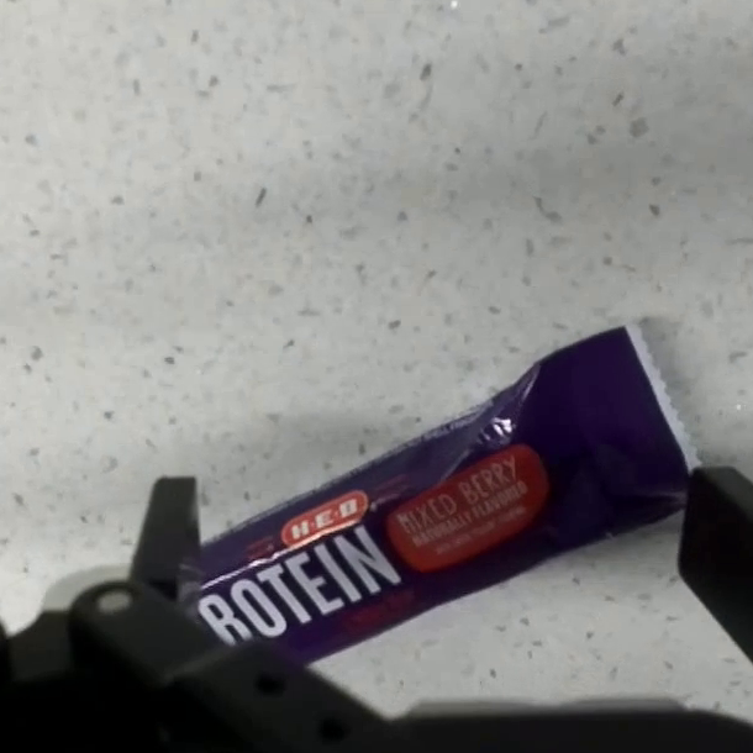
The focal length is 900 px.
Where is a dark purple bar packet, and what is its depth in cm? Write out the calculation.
Pixel: (551, 472)
Opposite edges: (405, 445), (465, 592)
Size in the image = sqrt((465 - 405)^2 + (592 - 445)^2) = 159 px
Actual size ≈ 3.5 cm
Depth = focal length * actual size / size in the image = 900 * 3.5 / 159 = 19.8 cm
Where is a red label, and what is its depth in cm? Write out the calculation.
Pixel: (485, 503)
Opposite edges: (397, 550), (545, 473)
Size in the image = sqrt((545 - 397)^2 + (550 - 473)^2) = 167 px
Actual size ≈ 3.5 cm
Depth = focal length * actual size / size in the image = 900 * 3.5 / 167 = 18.9 cm
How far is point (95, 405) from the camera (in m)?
0.212
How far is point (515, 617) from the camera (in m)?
0.225
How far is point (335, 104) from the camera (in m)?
0.175
